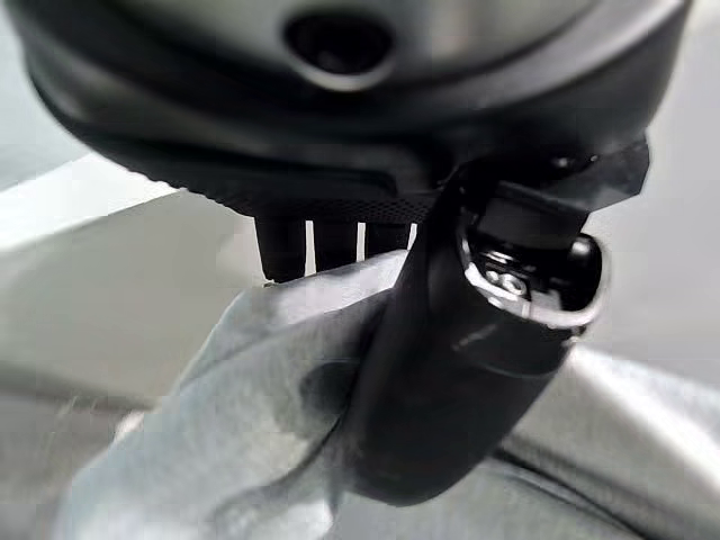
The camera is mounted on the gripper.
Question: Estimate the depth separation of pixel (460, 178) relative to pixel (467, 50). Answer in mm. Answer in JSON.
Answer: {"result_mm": 21}

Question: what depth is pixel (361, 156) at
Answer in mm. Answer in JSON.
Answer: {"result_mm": 61}

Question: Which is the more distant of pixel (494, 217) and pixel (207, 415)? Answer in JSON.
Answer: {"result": "pixel (207, 415)"}

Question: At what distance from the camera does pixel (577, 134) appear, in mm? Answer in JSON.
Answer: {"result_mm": 56}

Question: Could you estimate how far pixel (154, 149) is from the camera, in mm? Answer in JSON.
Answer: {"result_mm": 61}

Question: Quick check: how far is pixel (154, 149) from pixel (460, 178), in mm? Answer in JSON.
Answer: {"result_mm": 56}

